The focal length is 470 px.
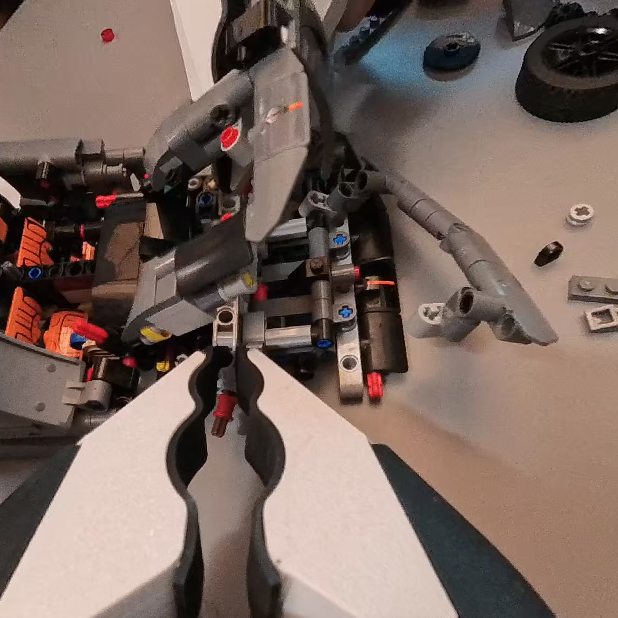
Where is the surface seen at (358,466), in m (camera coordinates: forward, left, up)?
(0.088, -0.009, -0.031)

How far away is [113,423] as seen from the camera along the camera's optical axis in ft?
0.302

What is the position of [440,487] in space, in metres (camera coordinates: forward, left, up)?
(0.151, -0.042, -0.059)

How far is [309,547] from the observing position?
0.225 feet

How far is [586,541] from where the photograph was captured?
140 millimetres

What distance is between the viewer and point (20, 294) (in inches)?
6.12

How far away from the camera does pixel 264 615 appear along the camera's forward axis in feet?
0.218

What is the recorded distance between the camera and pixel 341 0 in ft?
0.534

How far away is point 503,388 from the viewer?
0.168 metres

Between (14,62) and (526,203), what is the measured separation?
1.055 ft

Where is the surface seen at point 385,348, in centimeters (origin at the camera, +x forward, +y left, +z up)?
(17.2, -2.5, -1.6)

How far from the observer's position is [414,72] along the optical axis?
0.261 m

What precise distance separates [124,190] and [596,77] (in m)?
0.186

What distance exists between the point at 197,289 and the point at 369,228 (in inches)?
3.49

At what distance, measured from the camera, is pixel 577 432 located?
0.520 ft
